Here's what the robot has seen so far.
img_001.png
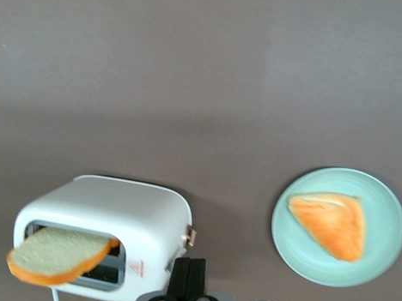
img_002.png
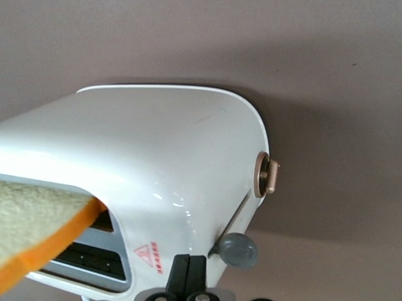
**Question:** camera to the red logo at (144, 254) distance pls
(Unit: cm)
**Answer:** 19.9

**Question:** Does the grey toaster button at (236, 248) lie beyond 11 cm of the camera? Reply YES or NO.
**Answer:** YES

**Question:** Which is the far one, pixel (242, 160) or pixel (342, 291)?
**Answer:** pixel (342, 291)

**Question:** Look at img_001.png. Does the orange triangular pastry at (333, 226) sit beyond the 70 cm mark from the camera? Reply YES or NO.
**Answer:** NO

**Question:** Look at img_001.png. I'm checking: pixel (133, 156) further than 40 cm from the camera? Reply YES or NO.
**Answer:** YES

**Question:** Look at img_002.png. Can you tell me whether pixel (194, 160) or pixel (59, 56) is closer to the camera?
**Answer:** pixel (194, 160)

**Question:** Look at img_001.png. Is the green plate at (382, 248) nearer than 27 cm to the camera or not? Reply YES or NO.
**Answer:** NO

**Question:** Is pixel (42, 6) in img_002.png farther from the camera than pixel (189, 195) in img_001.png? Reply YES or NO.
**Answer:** NO

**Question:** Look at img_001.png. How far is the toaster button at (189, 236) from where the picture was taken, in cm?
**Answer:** 54.4

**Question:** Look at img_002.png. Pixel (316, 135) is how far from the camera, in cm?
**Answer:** 28.6

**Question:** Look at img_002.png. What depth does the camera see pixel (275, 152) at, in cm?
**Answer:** 30.9

